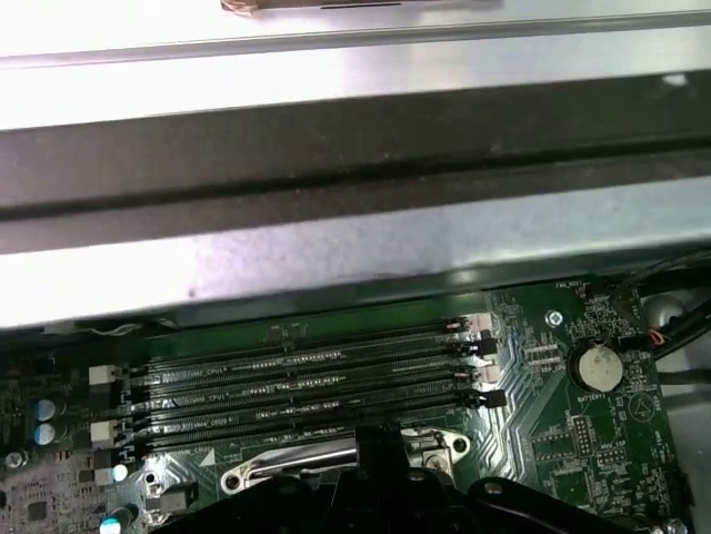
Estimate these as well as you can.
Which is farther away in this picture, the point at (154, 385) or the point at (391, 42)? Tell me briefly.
The point at (391, 42) is the farther one.
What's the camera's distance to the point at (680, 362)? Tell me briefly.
It's about 21.4 centimeters away.
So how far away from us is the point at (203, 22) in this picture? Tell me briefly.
22.9 centimeters.
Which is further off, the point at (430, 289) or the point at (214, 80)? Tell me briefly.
The point at (214, 80) is farther.
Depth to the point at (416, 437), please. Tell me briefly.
Roughly 18.1 centimeters.
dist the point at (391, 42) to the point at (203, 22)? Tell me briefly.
The distance is about 10.0 centimeters.
